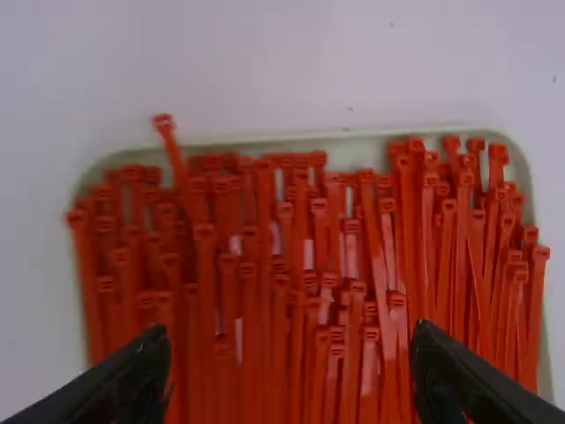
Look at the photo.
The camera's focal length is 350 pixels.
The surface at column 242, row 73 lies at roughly 197 millimetres from the camera.
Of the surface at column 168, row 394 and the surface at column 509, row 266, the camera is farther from the surface at column 509, row 266.
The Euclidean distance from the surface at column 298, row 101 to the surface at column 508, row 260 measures 155 millimetres.
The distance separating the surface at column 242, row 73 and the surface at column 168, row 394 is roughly 177 millimetres.
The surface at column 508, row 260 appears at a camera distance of 201 millimetres.
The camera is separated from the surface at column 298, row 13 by 205 millimetres.
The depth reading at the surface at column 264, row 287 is 184 millimetres.
